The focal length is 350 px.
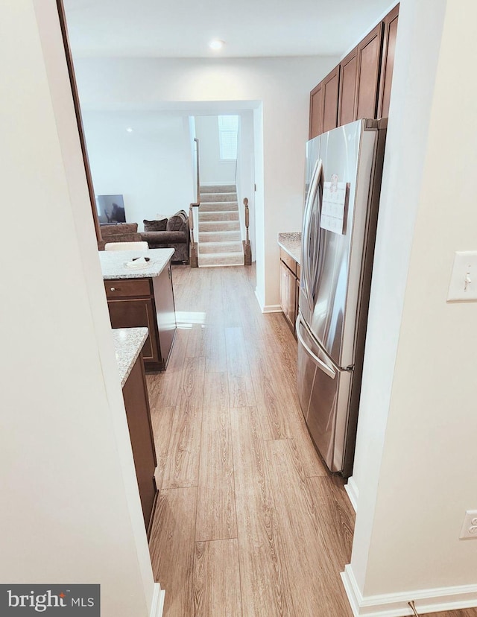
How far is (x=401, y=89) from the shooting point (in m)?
1.18

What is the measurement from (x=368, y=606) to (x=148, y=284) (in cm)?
224

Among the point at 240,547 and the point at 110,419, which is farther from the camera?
the point at 240,547

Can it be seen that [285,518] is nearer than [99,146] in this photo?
Yes

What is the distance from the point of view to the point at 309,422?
6.93ft

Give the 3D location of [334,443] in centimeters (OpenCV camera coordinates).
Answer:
(49, 69, 178)

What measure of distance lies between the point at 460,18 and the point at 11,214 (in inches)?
39.1

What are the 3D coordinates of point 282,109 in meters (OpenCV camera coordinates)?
(0.44, -2.00, 3.52)

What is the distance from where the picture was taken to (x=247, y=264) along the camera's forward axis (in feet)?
21.3

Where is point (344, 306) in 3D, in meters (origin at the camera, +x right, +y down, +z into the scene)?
(0.47, -0.01, 1.55)

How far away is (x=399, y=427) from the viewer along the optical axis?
1.06 meters

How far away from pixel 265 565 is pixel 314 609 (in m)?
0.23

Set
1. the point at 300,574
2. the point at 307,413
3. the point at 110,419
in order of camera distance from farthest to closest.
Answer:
the point at 307,413 > the point at 300,574 > the point at 110,419

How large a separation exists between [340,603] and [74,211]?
1.61 metres

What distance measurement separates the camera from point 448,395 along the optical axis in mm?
1028

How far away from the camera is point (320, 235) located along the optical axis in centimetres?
177

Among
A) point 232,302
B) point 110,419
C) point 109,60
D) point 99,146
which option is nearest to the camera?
point 110,419

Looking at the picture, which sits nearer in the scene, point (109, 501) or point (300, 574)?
point (109, 501)

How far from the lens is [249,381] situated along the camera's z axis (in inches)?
111

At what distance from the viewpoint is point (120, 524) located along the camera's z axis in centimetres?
104

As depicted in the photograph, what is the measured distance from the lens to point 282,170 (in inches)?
145

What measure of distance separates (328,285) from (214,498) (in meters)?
1.22

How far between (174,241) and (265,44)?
406 cm
